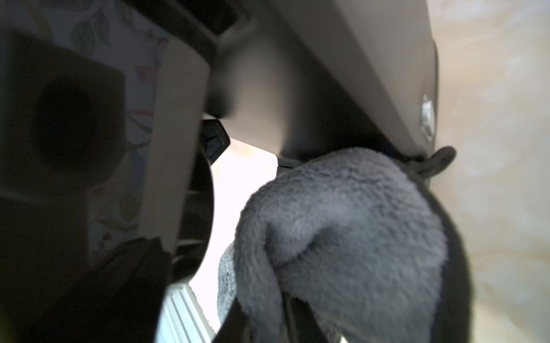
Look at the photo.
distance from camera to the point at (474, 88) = 12.5 centimeters
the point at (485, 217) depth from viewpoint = 11.4 centimeters
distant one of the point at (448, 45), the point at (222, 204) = the point at (222, 204)
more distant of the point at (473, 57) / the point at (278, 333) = the point at (473, 57)
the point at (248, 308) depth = 6.3 centimeters
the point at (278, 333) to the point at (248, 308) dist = 1.1 centimeters
